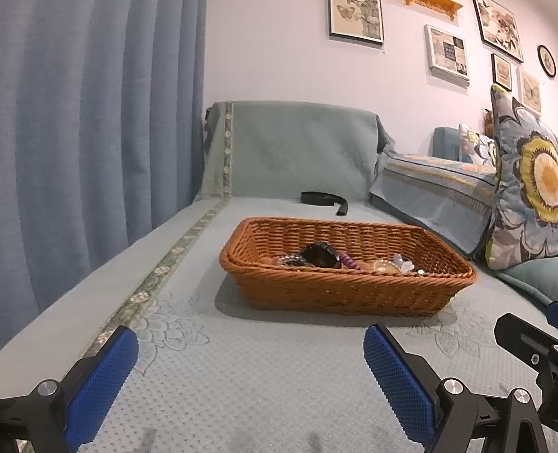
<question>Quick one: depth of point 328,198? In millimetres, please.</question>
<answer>Roughly 1107 mm from the viewpoint.</answer>
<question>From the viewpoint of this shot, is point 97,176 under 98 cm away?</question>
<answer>yes</answer>
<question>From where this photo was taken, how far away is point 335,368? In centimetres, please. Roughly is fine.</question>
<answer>About 21 cm from the camera.</answer>
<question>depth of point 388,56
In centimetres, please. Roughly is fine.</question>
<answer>Looks like 127 cm.</answer>
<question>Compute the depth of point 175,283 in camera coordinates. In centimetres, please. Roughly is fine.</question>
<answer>Somewhere near 35 cm.</answer>
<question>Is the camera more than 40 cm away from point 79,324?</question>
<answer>no</answer>
